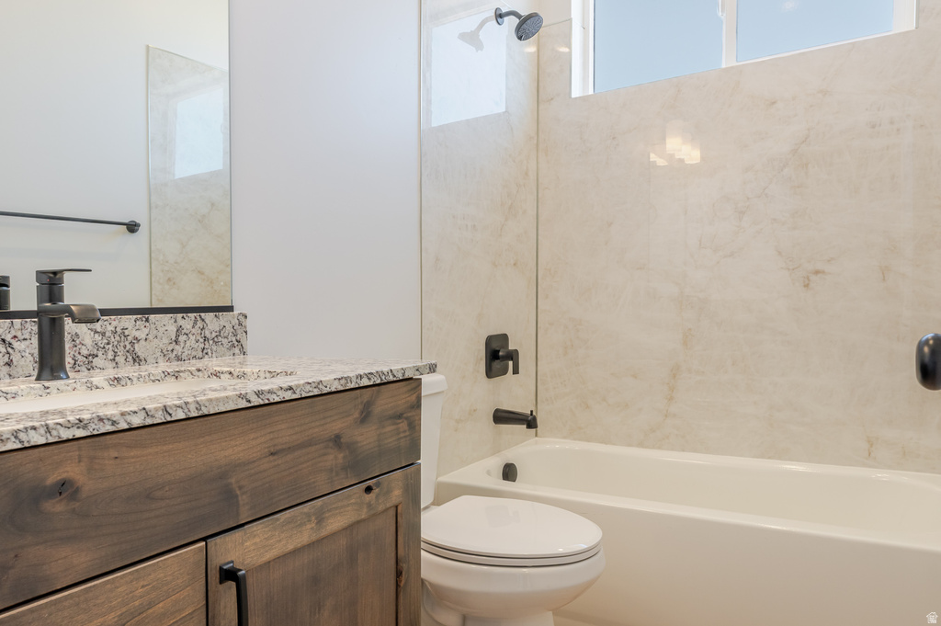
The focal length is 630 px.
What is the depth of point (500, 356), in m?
2.40
